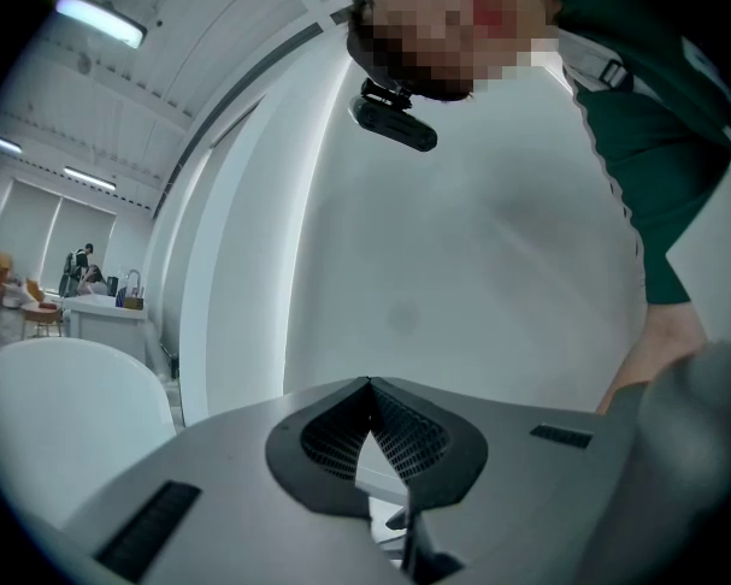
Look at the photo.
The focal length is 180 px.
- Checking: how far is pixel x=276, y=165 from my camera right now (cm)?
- around 35 centimetres
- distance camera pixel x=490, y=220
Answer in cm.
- around 24 centimetres
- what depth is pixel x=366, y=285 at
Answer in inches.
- around 12 inches
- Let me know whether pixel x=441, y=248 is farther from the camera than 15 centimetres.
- yes
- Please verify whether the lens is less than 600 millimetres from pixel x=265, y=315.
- yes
